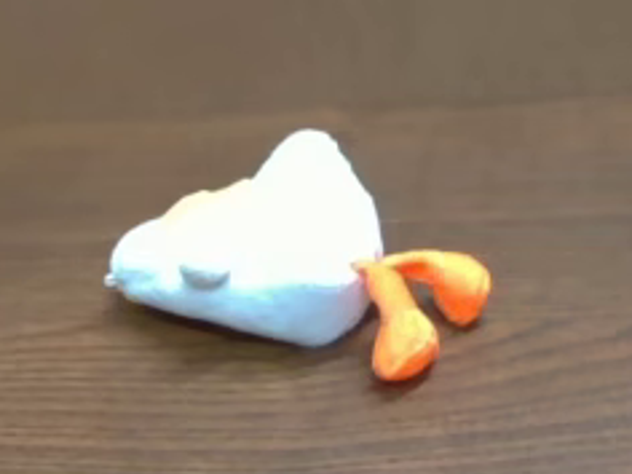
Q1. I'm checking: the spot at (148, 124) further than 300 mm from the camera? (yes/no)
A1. yes

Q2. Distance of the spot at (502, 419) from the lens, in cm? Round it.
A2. It's roughly 34 cm from the lens.

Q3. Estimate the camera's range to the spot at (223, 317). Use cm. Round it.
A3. Close to 38 cm.

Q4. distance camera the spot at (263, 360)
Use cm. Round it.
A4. It's 39 cm away.

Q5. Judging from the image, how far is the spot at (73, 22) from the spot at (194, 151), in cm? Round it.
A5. Around 13 cm, point to point.

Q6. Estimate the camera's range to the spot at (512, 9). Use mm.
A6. The spot at (512, 9) sits about 575 mm away.

